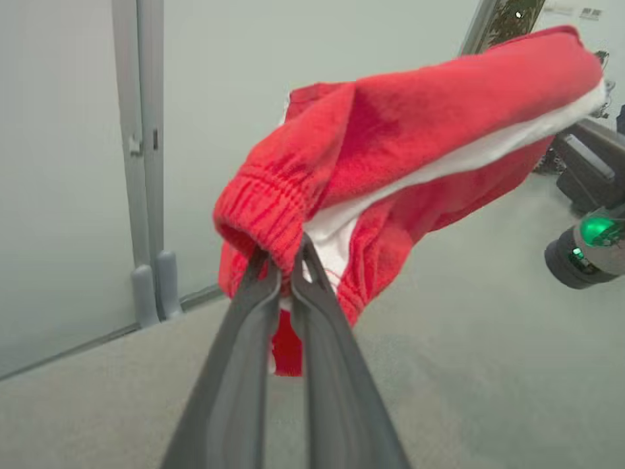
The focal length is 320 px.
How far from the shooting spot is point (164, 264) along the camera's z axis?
2.073ft

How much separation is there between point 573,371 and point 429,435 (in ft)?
0.961

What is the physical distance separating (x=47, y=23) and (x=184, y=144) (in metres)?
0.248

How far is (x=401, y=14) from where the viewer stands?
0.734 metres

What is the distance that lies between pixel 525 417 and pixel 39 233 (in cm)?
68.1

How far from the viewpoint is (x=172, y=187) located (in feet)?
1.839

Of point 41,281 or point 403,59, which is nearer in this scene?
point 41,281

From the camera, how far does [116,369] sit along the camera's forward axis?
291mm

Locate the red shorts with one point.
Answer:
(410, 122)

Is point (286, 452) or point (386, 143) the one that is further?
point (286, 452)

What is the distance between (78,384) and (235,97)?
1.582ft

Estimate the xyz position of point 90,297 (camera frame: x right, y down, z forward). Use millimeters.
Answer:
(-413, 118, 554)

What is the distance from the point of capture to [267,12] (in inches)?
19.82

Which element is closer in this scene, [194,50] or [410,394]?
[410,394]

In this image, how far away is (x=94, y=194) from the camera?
45.9cm

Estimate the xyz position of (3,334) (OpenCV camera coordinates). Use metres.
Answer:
(-0.511, 0.169, 0.464)

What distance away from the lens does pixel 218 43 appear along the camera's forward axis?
1.561 feet

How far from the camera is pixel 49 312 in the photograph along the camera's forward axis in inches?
19.94
